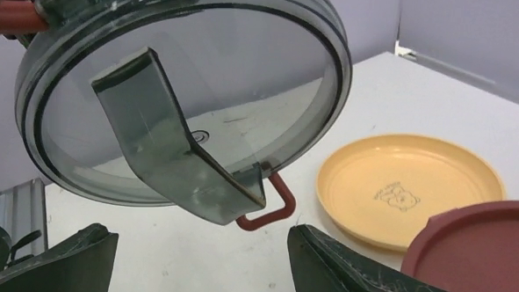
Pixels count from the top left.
Using the grey translucent top lid as the anchor, which vertical direction in the image is the yellow plate at (395, 179)? Answer up or down.
Answer:
Down.
If the robot picked up the yellow plate at (395, 179), which horizontal direction would it need to carry it to reach the grey translucent top lid?
Answer:
Left.
Moving the yellow plate at (395, 179) so it sits at the grey translucent top lid: farther from the camera, or closer to the camera?
Answer:
Closer.
